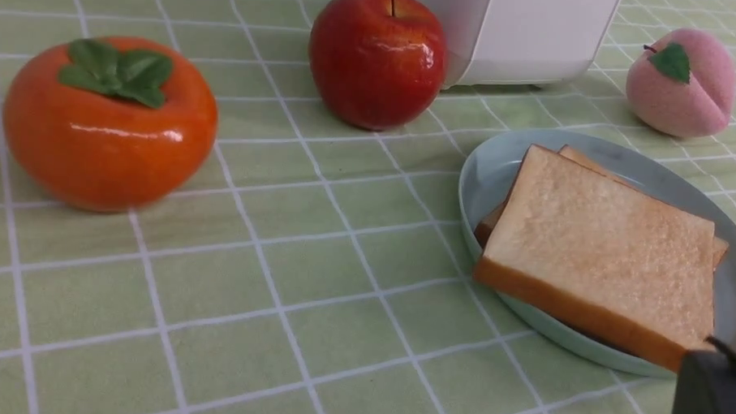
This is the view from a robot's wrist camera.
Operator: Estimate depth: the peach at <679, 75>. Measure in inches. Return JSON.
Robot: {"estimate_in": 20.1}
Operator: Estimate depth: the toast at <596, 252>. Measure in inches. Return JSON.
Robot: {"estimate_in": 14.1}
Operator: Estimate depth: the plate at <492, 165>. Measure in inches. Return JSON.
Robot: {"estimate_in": 17.1}
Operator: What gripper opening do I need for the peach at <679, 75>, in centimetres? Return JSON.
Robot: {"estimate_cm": 7.5}
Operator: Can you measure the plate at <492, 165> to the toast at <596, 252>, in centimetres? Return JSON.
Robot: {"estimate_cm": 10.2}
